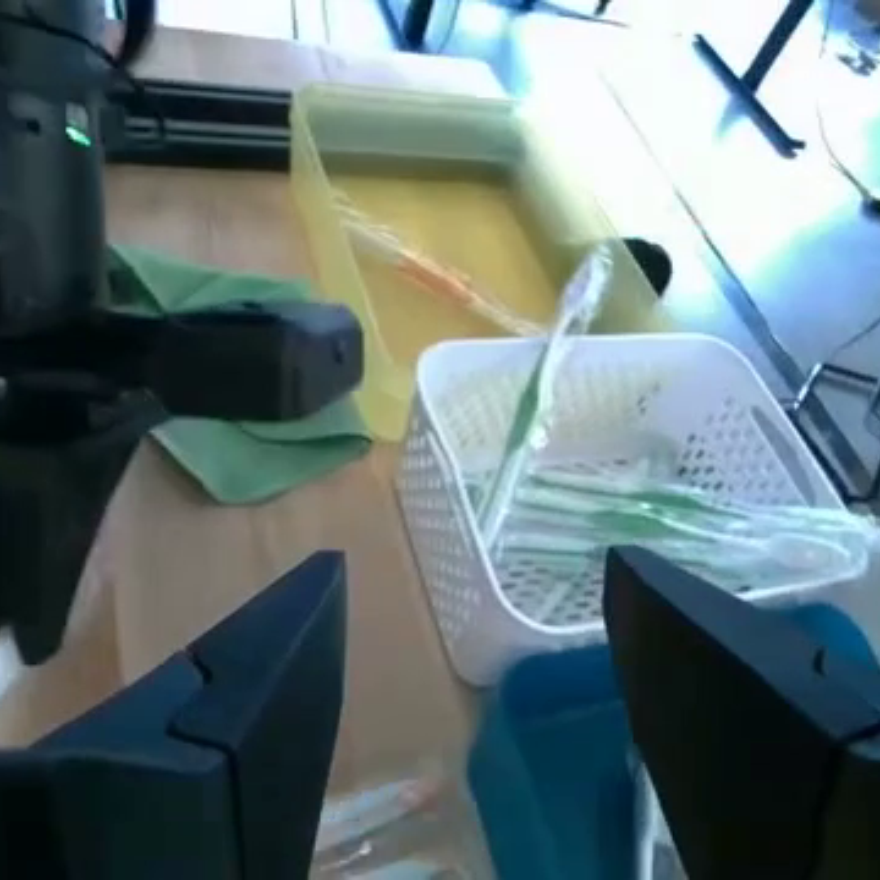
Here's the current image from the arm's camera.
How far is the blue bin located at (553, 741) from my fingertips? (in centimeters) The blue bin located at (553, 741) sits 27.7 cm from the gripper's fingertips.
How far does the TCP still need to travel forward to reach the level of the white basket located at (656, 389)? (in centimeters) The approach depth from the fingertips to the white basket located at (656, 389) is about 33.2 cm.
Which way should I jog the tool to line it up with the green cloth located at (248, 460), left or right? Measured against the claw, the green cloth located at (248, 460) lies left.
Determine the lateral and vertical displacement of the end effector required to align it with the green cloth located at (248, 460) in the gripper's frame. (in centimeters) The sideways and vertical offset from the gripper's axis to the green cloth located at (248, 460) is 9.5 cm to the left and 9.5 cm down.
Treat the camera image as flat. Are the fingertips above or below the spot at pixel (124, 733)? The fingertips appear above the spot at pixel (124, 733) in the camera image.
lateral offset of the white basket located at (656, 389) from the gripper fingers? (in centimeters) Laterally, the white basket located at (656, 389) lies away from the gripper tips by 12.5 cm to the right.
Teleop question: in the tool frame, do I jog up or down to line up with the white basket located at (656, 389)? To aim directly at the white basket located at (656, 389), the end effector must shift, in its own frame, down.
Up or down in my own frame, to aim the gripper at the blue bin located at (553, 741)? For pointing at the blue bin located at (553, 741), the required vertical shift in gripper coordinates is down.
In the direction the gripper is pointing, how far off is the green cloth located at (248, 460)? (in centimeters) The approach depth from the fingertips to the green cloth located at (248, 460) is about 27.6 cm.
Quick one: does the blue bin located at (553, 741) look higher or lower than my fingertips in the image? In the image, the blue bin located at (553, 741) appears lower than the fingertips.
